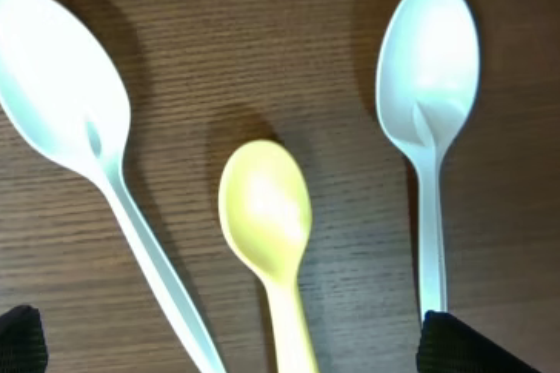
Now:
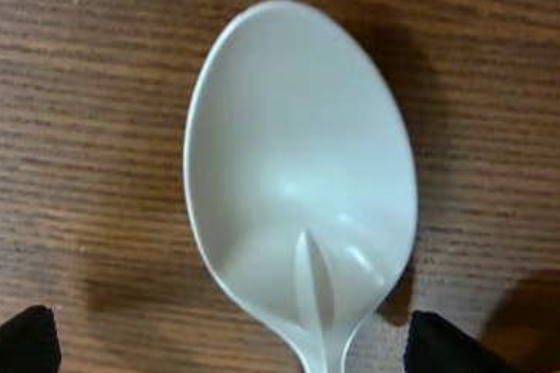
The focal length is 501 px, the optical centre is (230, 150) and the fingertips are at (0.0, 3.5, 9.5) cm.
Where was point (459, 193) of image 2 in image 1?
[157, 71]
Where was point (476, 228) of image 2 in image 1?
[175, 89]
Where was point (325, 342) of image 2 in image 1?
[100, 162]
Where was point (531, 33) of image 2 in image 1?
out of view
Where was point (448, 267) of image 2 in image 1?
[171, 116]
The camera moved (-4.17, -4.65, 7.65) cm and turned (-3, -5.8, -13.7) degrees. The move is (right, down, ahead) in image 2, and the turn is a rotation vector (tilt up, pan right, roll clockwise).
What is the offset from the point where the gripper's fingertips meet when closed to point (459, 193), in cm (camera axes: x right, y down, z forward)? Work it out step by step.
Match in image 1: (157, 71)
Lens distortion: small
Corrected for the turn = (157, 71) rotated by (3, 5.8, 13.7) degrees = (231, 36)
Parallax in x = 231 − 459 = -228 px
Pixels from centre = 231 − 230 = 1 px
Depth = (focal length × move right − pixels from centre × move ahead) / parallax = (501 × (-4.17) − 1 × 7.65) / (-228) = (-2089.17 − 7.65) / (-228) = -2096.82 / (-228) = 9.2 cm
Right of the camera = (x − centre x) × depth / focal length = (459 − 230) × 9.2 / 501 = 4.2 cm
Down from the camera = (y − centre y) × depth / focal length = (193 − 150) × 9.2 / 501 = 0.8 cm
Offset = (right, down, depth) − fingertips = (4.2, 0.8, 9.2) − (0.0, 3.5, 9.5) = (4.2, -2.7, -0.3) cm
Between the fingers? no
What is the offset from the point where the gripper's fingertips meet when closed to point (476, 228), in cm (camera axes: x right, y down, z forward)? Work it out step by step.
Match in image 1: (175, 89)
Lens distortion: small
Corrected for the turn = (175, 89) rotated by (3, 5.8, 13.7) degrees = (244, 57)
Parallax in x = 244 − 476 = -232 px
Pixels from centre = 244 − 230 = 14 px
Depth = (focal length × move right − pixels from centre × move ahead) / parallax = (501 × (-4.17) − 14 × 7.65) / (-232) = (-2089.17 − 107.1) / (-232) = -2196.27 / (-232) = 9.5 cm
Right of the camera = (x − centre x) × depth / focal length = (476 − 230) × 9.5 / 501 = 4.7 cm
Down from the camera = (y − centre y) × depth / focal length = (228 − 150) × 9.5 / 501 = 1.5 cm
Offset = (right, down, depth) − fingertips = (4.7, 1.5, 9.5) − (0.0, 3.5, 9.5) = (4.7, -2.0, 0.0) cm
Between the fingers? no
